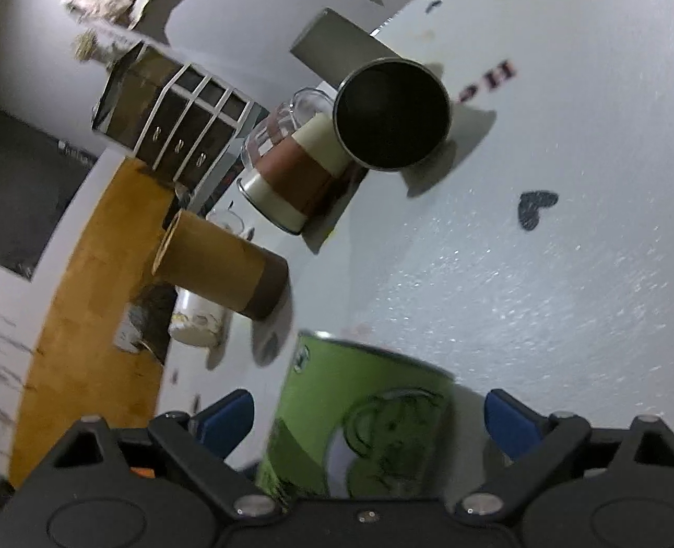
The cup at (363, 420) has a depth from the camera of 0.13 meters.
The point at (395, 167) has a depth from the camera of 0.28 meters.
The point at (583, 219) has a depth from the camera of 0.15 meters.
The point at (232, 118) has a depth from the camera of 1.17 meters.
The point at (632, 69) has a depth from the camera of 0.15 meters.
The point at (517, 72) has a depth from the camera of 0.23 meters.
